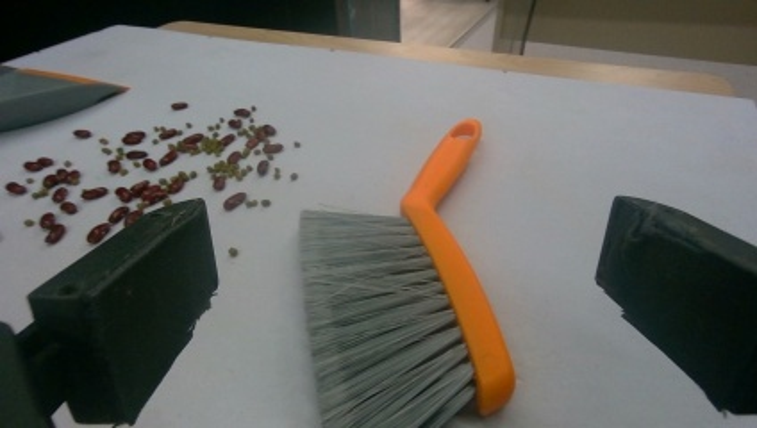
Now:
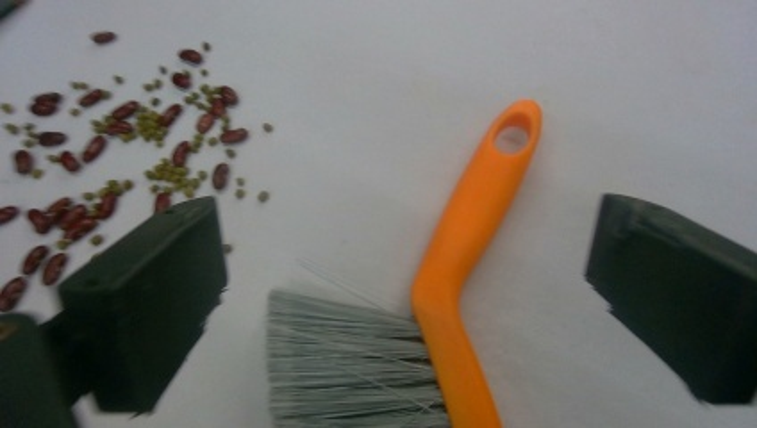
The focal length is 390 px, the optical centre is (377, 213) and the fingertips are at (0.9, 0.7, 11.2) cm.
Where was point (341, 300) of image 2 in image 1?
[354, 213]
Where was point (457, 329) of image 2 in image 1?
[438, 221]
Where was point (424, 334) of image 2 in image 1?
[413, 223]
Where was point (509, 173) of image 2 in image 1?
[464, 148]
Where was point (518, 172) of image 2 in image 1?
[469, 148]
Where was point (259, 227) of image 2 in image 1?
[291, 191]
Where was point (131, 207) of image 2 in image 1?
[194, 187]
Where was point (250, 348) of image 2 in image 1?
[287, 246]
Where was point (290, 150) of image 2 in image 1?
[312, 154]
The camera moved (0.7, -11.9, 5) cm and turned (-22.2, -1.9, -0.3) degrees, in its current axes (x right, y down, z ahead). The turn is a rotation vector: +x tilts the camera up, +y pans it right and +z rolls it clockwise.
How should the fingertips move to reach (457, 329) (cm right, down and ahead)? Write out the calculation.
Match in image 1: (438, 221)
Lens distortion: small
Corrected for the turn = (438, 221) rotated by (22.2, 1.9, 0.3) degrees = (457, 63)
Shift in y = 63 − 329 = -266 px
Pixels from centre = 63 − 213 = -150 px
Depth = (focal length × move down − pixels from centre × move ahead) / shift = (390 × (-11.9) − (-150) × 5) / (-266) = (-4641 − (-750)) / (-266) = -3891 / (-266) = 14.6 cm
Right of the camera = (x − centre x) × depth / focal length = (457 − 377) × 14.6 / 390 = 3.0 cm
Down from the camera = (y − centre y) × depth / focal length = (329 − 213) × 14.6 / 390 = 4.3 cm
From the fingertips = (right, down, depth) − fingertips = (3.0, 4.3, 14.6) − (0.9, 0.7, 11.2) = (2.1, 3.6, 3.4) cm
Between the fingers? no
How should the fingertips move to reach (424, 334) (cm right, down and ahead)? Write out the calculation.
Match in image 1: (413, 223)
Lens distortion: small
Corrected for the turn = (413, 223) rotated by (22.2, 1.9, 0.3) degrees = (430, 65)
Shift in y = 65 − 334 = -269 px
Pixels from centre = 65 − 213 = -148 px
Depth = (focal length × move down − pixels from centre × move ahead) / shift = (390 × (-11.9) − (-148) × 5) / (-269) = (-4641 − (-740)) / (-269) = -3901 / (-269) = 14.5 cm
Right of the camera = (x − centre x) × depth / focal length = (424 − 377) × 14.5 / 390 = 1.7 cm
Down from the camera = (y − centre y) × depth / focal length = (334 − 213) × 14.5 / 390 = 4.5 cm
From the fingertips = (right, down, depth) − fingertips = (1.7, 4.5, 14.5) − (0.9, 0.7, 11.2) = (0.8, 3.8, 3.3) cm
Between the fingers? no
